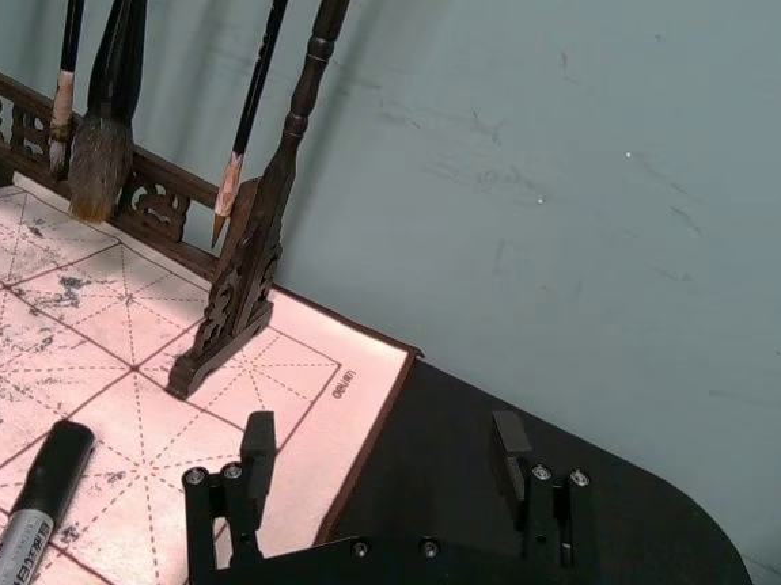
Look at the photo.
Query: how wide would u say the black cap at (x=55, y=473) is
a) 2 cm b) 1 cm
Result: a
